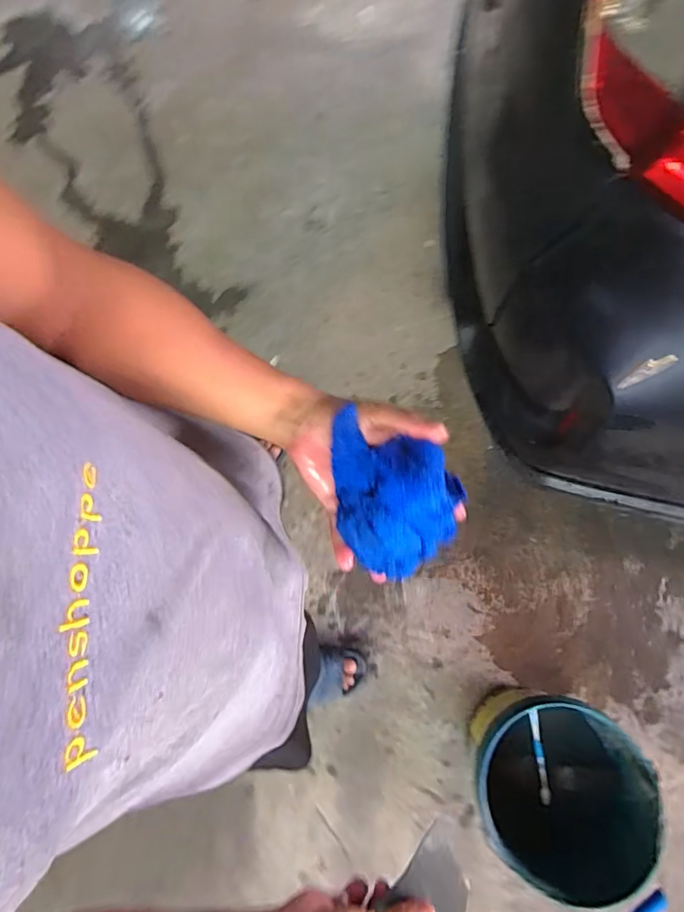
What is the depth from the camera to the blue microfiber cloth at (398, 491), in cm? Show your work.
Edge pixels: (349, 402), (398, 581)
Actual span across the view ≈ 16.5 cm
Apparent span = √((398 - 349)² + (581 - 402)²) = 186 px
Focal length ≈ 500 px
Distance = focal length · actual span / apparent span = 500 · 16.5 / 186 = 44.4 cm
